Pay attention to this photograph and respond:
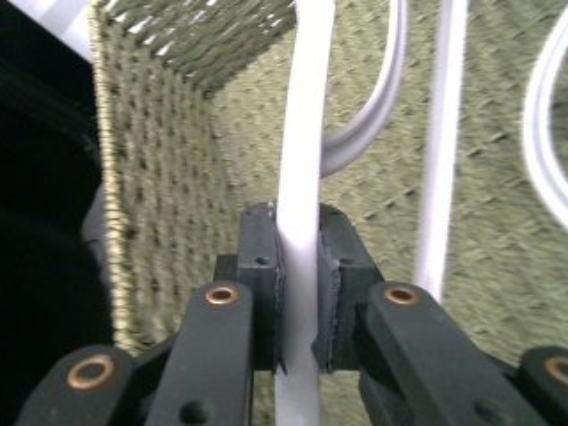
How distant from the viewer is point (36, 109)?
0.984 meters

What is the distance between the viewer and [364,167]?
23.6cm

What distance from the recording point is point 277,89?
296 millimetres

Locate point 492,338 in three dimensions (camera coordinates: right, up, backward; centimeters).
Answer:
(9.1, -5.5, -17.6)

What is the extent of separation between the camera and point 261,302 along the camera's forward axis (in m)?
0.076

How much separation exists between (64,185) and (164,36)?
1074mm

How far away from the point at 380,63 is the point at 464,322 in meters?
0.164

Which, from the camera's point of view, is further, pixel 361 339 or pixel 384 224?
pixel 384 224

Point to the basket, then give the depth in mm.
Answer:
(167, 178), 209 mm

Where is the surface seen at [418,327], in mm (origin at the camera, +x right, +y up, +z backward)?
(21, -18, -64)

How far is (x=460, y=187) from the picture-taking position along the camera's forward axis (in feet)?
0.672

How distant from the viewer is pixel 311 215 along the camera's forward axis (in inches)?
3.47

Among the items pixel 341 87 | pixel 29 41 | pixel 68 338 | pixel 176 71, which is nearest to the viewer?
pixel 341 87

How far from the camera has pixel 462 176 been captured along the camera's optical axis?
20.6cm

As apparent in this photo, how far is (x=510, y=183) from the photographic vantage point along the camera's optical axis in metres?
0.192

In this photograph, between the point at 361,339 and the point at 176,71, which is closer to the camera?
the point at 361,339

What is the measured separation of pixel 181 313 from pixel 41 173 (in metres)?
1.178

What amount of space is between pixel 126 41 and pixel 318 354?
0.263m
